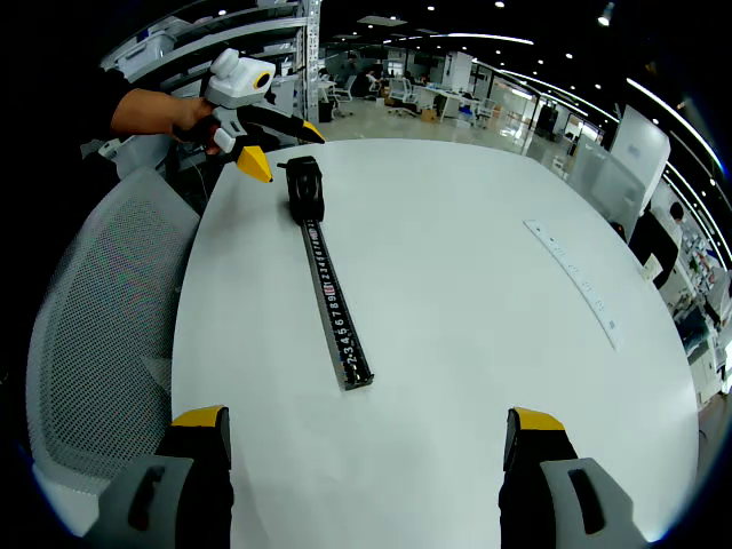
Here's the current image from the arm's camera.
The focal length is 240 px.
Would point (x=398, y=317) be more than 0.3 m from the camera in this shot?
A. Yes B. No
B.
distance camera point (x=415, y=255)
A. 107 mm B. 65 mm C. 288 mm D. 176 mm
C.
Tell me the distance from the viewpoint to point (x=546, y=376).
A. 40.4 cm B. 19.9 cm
B.
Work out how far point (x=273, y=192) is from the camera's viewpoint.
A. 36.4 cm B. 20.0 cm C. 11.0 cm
A.
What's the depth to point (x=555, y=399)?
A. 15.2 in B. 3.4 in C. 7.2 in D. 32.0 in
C.
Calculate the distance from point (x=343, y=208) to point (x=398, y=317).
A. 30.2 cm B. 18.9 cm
B.
